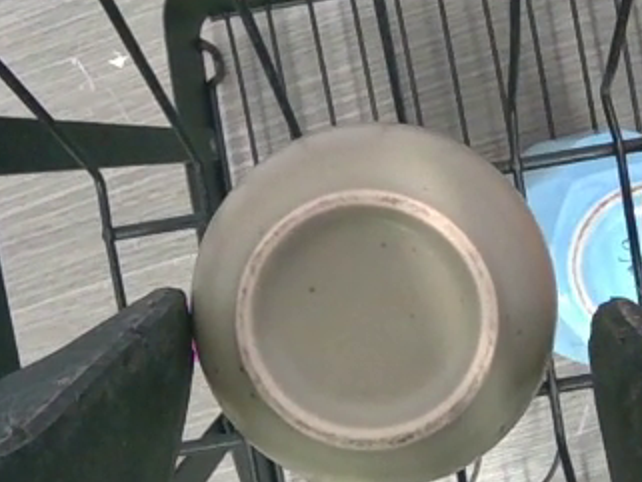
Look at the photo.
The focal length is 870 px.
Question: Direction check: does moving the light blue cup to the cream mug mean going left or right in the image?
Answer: left

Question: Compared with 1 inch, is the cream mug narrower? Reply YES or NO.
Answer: NO

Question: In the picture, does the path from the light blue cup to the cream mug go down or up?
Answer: down

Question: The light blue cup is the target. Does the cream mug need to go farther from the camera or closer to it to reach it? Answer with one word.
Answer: farther

